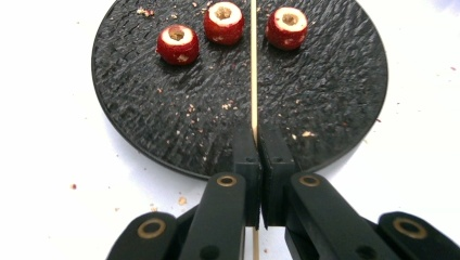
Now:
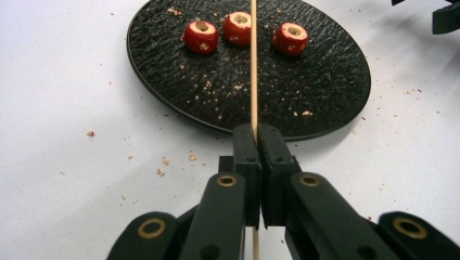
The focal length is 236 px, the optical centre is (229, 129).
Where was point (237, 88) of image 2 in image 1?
[225, 107]
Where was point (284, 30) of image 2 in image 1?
[278, 21]
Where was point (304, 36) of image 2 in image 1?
[303, 24]
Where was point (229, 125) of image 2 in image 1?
[216, 168]
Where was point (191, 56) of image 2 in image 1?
[170, 71]
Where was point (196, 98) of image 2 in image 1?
[178, 133]
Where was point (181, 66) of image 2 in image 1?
[159, 89]
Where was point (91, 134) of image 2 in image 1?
[73, 187]
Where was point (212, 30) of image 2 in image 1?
[188, 37]
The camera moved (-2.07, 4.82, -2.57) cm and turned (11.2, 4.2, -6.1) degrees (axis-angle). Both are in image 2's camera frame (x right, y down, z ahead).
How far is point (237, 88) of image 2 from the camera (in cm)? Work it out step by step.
Same point in image 1: (225, 107)
Lens distortion: small
Without the rotation = (225, 107) rotated by (-11.2, -4.2, 6.1) degrees = (208, 152)
Parallax in y = 152 - 88 = 64 px
Pixels from centre = 152 - 129 = 23 px
Depth = (focal length × move down - pixels from centre × move ahead) / parallax = (236 × 4.82 - 23 × (-2.57)) / 64 = (1137.52 - (-59.11)) / 64 = 1196.63 / 64 = 18.7 cm
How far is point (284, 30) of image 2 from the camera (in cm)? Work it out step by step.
Same point in image 1: (278, 21)
Lens distortion: small
Without the rotation = (278, 21) rotated by (-11.2, -4.2, 6.1) degrees = (266, 78)
Parallax in y = 78 - 30 = 48 px
Pixels from centre = 78 - 129 = -51 px
Depth = (focal length × move down - pixels from centre × move ahead) / parallax = (236 × 4.82 - (-51) × (-2.57)) / 48 = (1137.52 - 131.07) / 48 = 1006.45 / 48 = 21.0 cm
